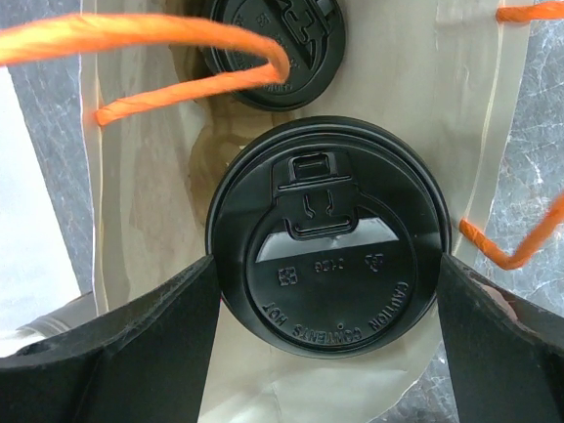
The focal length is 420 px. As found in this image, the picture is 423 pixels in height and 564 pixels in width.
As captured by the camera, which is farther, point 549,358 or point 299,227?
point 299,227

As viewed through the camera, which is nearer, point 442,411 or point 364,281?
point 364,281

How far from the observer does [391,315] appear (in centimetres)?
14.3

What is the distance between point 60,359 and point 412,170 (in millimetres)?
108

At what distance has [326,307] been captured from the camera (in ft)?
0.48

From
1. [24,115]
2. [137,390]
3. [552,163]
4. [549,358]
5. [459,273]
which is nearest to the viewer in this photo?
[549,358]

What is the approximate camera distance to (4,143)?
2.076 ft

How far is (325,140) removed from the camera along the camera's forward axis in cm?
13.4

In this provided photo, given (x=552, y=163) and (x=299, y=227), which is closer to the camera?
(x=299, y=227)

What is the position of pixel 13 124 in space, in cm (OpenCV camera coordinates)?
(-37.2, -12.2, 63.6)

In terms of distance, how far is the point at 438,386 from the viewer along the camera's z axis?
0.39 m

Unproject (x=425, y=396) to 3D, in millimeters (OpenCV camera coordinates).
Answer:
(143, 184, 404)

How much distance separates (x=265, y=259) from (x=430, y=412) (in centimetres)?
35.8

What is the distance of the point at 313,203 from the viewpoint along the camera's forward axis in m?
0.14

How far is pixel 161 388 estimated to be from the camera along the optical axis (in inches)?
3.79

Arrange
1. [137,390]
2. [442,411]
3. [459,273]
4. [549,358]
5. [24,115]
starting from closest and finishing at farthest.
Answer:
[549,358], [137,390], [459,273], [442,411], [24,115]

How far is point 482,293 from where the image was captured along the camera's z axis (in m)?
0.10

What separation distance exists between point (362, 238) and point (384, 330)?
0.113 ft

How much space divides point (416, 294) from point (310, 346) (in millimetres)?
42

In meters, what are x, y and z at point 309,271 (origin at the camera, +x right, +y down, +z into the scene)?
(0.010, 0.020, 0.143)

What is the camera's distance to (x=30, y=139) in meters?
0.63

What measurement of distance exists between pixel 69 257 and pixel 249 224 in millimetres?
610

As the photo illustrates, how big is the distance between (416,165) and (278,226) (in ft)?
0.16
